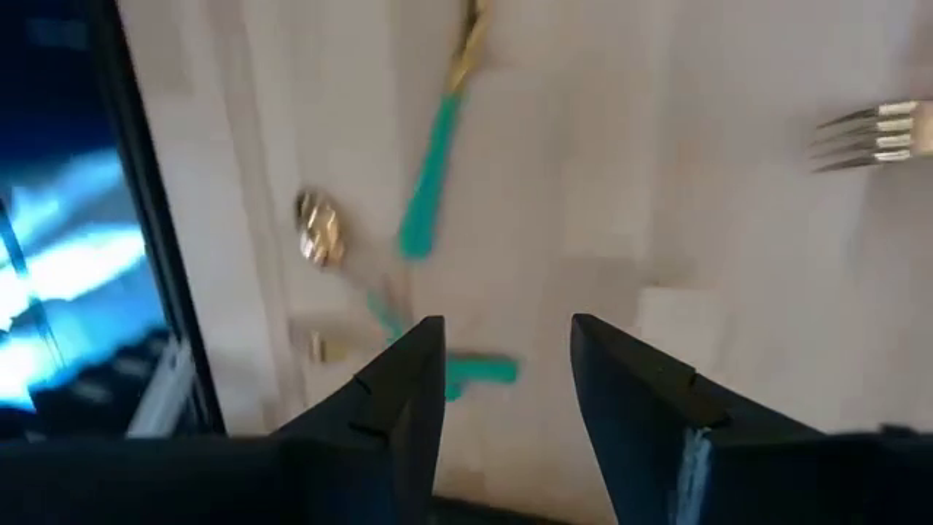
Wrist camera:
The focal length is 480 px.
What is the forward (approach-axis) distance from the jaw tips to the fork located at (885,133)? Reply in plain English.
Along the tool axis, the fork located at (885,133) sits beyond the tool tip by 12.1 cm.
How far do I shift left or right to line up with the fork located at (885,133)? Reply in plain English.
The lateral move that lines the hand up with the fork located at (885,133) is 17.6 cm right.
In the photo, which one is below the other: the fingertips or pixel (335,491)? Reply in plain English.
Pixel (335,491) appears below the fingertips in the photo.
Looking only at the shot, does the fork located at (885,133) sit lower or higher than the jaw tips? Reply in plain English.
In the shot, the fork located at (885,133) appears higher than the jaw tips.
